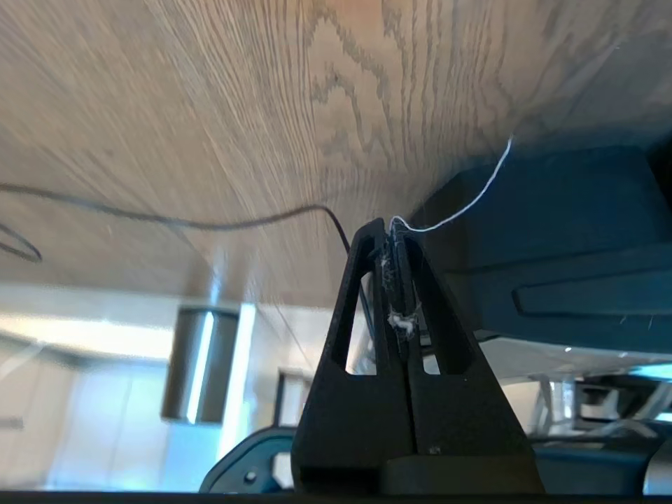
The estimated depth of the spot at [174, 88] from the camera is four hundred sixty-five millimetres.
The estimated depth of the spot at [265, 192] from the camera is six hundred fifty-five millimetres.
The estimated depth of the spot at [476, 62] from the camera is three hundred ninety millimetres.
The estimated depth of the spot at [133, 218] from the camera is seven hundred ninety-seven millimetres.
The estimated depth of the spot at [278, 159] from the camera is five hundred seventy-one millimetres.
The estimated depth of the spot at [451, 58] from the camera is three hundred eighty-nine millimetres.
The real-world distance between the spot at [451, 58] and the spot at [278, 159] is approximately two hundred fifty-five millimetres.
